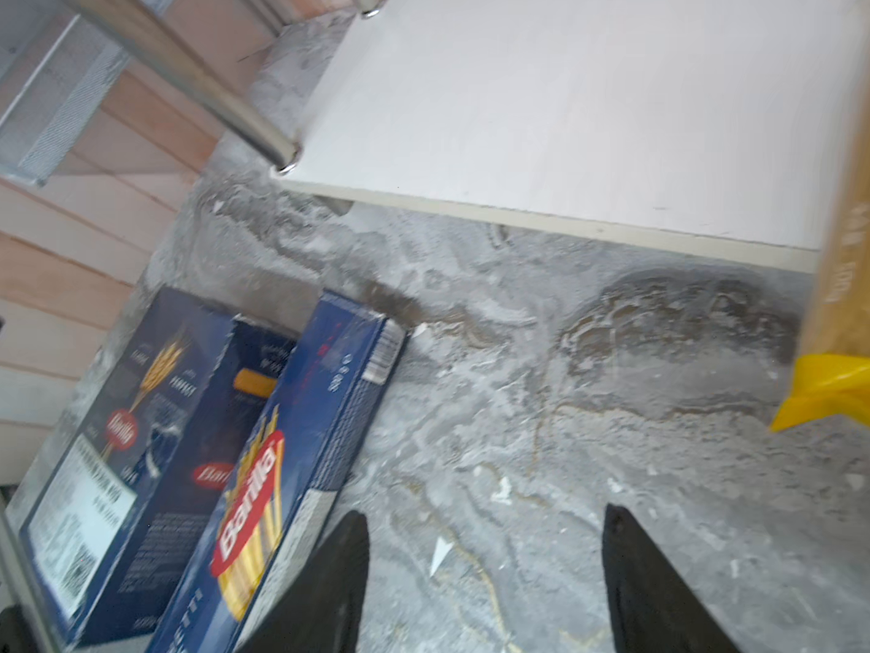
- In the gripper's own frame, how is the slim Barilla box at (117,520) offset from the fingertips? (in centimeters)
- 22.8 cm left, 14.0 cm down, 10.6 cm forward
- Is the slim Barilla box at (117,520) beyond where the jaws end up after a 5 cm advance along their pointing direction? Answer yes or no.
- yes
